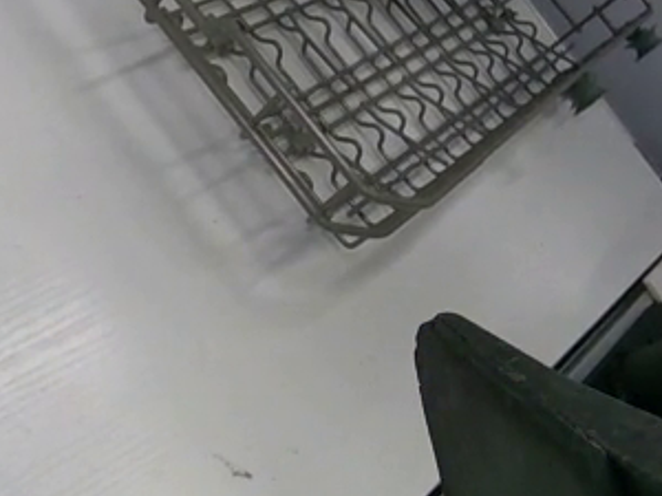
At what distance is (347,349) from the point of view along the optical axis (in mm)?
500

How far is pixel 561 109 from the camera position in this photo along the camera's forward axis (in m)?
0.757

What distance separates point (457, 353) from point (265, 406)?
0.330 meters

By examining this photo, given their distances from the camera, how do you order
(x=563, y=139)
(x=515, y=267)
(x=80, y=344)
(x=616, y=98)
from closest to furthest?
(x=80, y=344), (x=515, y=267), (x=563, y=139), (x=616, y=98)

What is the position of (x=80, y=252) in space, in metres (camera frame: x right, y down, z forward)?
(-0.126, 0.002, 0.423)

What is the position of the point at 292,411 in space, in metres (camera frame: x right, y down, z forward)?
(-0.021, 0.086, 0.458)

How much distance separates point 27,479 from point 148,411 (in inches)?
2.69

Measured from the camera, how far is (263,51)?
1.855ft

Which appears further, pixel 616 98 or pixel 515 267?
pixel 616 98

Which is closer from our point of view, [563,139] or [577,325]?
[577,325]

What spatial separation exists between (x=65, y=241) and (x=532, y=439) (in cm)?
35.5

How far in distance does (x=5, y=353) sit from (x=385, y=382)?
22.1 centimetres

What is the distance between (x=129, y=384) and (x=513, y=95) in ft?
1.383

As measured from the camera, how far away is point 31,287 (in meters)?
0.399

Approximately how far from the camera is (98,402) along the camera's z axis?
39.5 centimetres

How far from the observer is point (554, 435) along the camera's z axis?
0.315 feet

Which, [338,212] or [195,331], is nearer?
[195,331]

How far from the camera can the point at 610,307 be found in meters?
0.670

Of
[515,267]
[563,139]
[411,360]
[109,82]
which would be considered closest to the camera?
[109,82]

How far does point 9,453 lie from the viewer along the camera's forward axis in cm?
36.0

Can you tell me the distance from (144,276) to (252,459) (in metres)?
0.107

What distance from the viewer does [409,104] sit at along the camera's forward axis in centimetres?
62.9

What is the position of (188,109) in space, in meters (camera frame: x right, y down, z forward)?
(-0.085, -0.083, 0.508)
